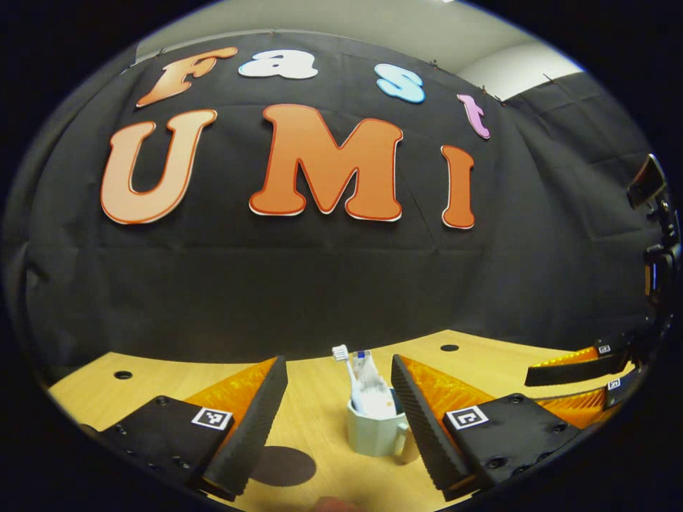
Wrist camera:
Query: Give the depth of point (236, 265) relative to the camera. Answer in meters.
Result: roughly 0.460 m
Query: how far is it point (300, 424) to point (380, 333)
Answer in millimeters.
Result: roughly 383 mm
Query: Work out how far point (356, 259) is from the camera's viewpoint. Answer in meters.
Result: roughly 0.561 m
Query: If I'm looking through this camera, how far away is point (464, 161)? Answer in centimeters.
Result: roughly 67.3 cm
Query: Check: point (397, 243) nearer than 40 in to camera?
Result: yes
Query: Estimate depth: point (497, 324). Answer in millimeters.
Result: roughly 589 mm
